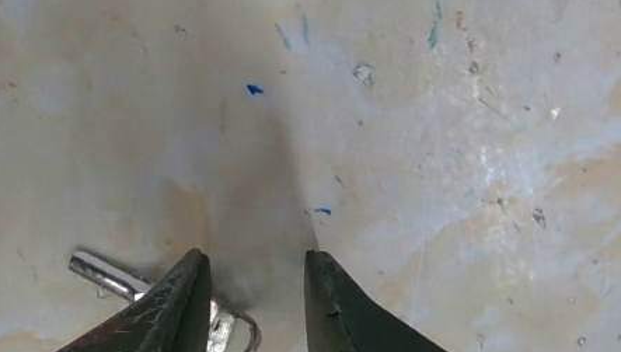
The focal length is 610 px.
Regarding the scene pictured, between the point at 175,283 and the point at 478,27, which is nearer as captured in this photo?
the point at 175,283

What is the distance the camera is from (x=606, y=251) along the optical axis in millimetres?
156

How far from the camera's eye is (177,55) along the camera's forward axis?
0.464 feet

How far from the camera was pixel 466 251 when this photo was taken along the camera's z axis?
0.155 metres

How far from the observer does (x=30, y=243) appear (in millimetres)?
151

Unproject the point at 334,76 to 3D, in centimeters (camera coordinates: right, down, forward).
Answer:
(0.5, -2.3, 14.4)

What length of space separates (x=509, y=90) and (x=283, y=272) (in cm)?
7.1

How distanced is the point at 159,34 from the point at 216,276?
62mm

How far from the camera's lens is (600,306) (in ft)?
0.523

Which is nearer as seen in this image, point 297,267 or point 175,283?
point 175,283

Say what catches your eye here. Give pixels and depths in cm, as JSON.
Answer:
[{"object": "key", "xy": [101, 271], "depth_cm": 15.3}]

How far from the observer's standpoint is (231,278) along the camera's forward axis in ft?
0.508

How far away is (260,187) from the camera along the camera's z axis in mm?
149

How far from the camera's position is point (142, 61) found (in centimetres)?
14.1

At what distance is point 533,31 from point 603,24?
0.053ft

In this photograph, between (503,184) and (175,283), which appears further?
(503,184)

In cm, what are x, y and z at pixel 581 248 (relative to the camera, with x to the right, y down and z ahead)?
(6.8, 1.8, 15.6)

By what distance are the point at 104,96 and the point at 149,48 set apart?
0.053ft
